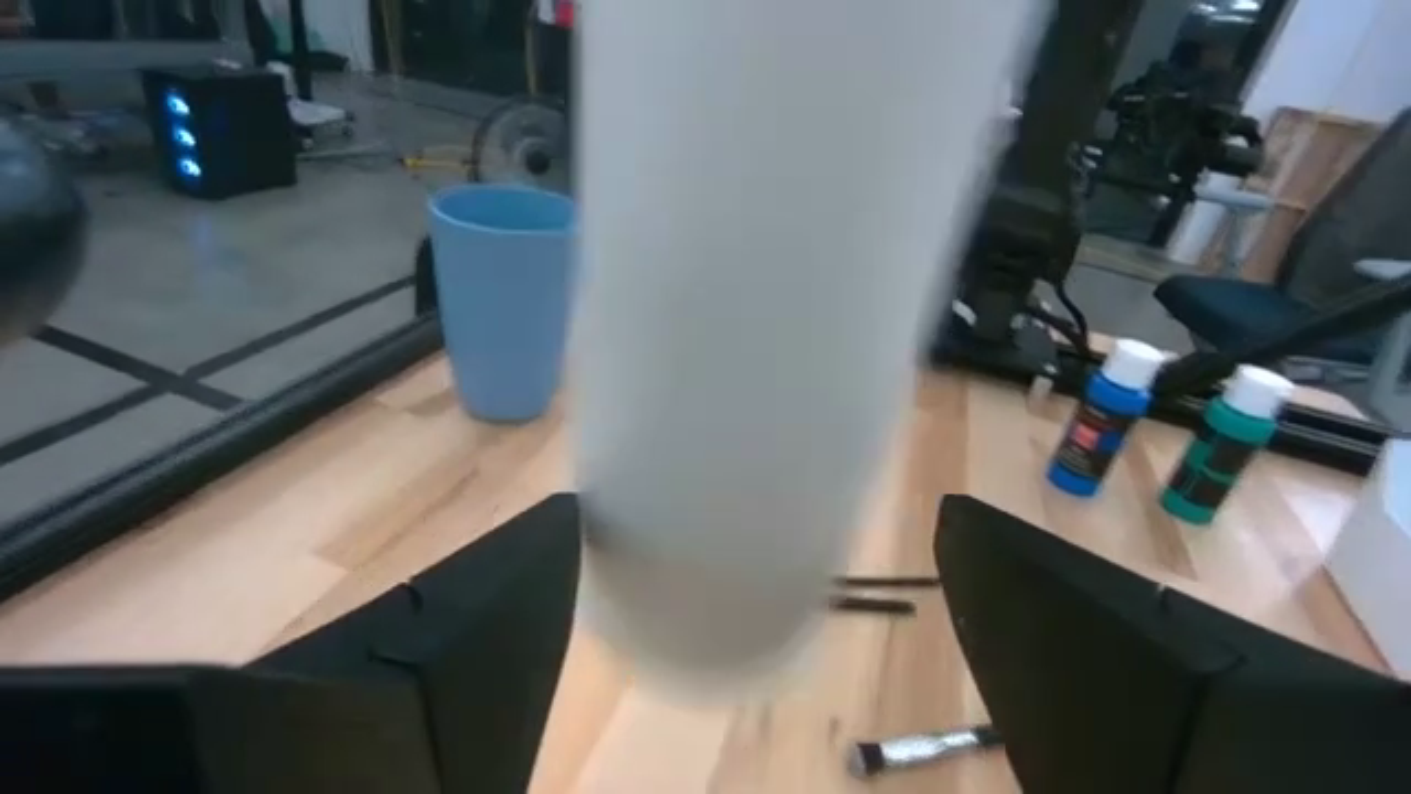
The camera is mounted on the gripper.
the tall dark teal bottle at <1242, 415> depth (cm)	41.6
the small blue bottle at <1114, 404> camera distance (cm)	42.6
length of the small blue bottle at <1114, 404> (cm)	10.2
